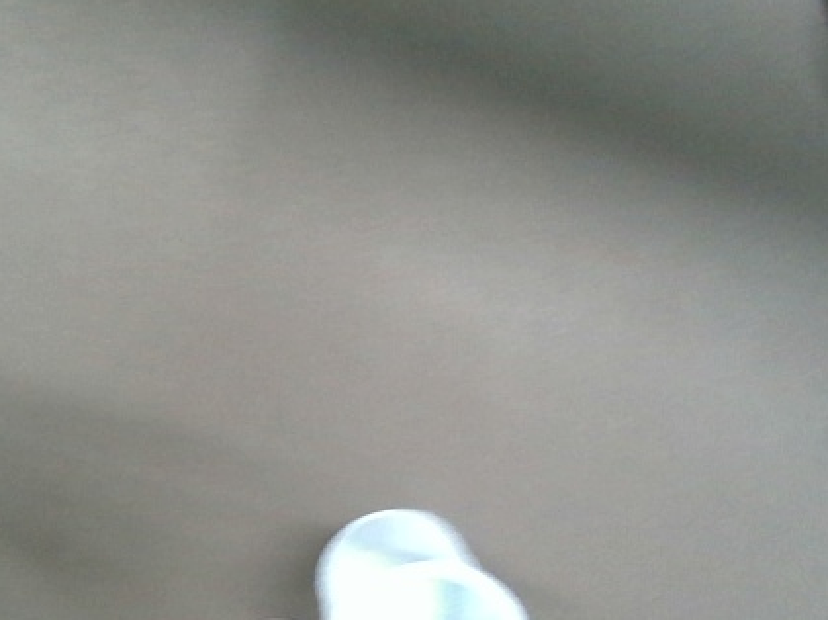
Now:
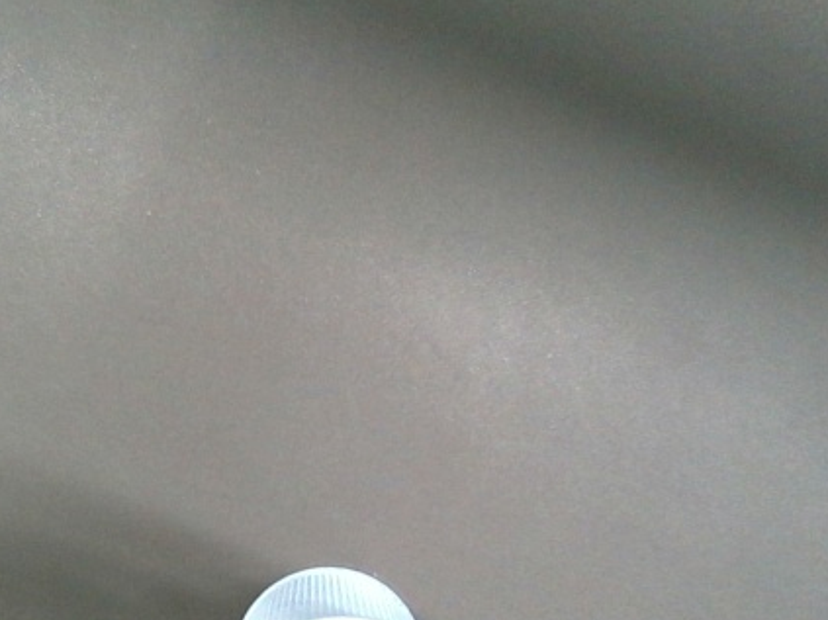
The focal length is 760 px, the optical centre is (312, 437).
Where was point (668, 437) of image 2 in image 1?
[652, 389]
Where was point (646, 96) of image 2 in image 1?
[631, 108]
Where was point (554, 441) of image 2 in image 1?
[563, 400]
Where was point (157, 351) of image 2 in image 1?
[244, 355]
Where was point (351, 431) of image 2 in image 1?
[403, 405]
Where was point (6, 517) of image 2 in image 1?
[138, 495]
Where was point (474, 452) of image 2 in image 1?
[500, 414]
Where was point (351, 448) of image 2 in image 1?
[403, 419]
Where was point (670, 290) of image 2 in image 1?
[653, 271]
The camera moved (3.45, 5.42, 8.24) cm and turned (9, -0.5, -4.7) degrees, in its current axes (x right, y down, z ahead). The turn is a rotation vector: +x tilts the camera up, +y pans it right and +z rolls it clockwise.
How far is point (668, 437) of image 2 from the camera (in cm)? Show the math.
Match in image 1: (652, 389)
Lens distortion: small
Corrected for the turn = (652, 389) rotated by (-9, 0.5, 4.7) degrees = (660, 537)
Disparity in y = 537 - 437 = 100 px
Pixels from centre = 537 - 437 = 100 px
Depth = (focal length * move down - pixels from centre * move ahead) / disparity = (760 * 5.42 - 100 * 8.24) / 100 = (4119.2 - 824) / 100 = 3295.2 / 100 = 33.0 cm
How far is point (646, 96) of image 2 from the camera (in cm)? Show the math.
Match in image 1: (631, 108)
Lens distortion: small
Corrected for the turn = (631, 108) rotated by (-9, 0.5, 4.7) degrees = (643, 266)
Disparity in y = 266 - 96 = 170 px
Pixels from centre = 266 - 437 = -171 px
Depth = (focal length * move down - pixels from centre * move ahead) / disparity = (760 * 5.42 - (-171) * 8.24) / 170 = (4119.2 - (-1409.04)) / 170 = 5528.24 / 170 = 32.5 cm
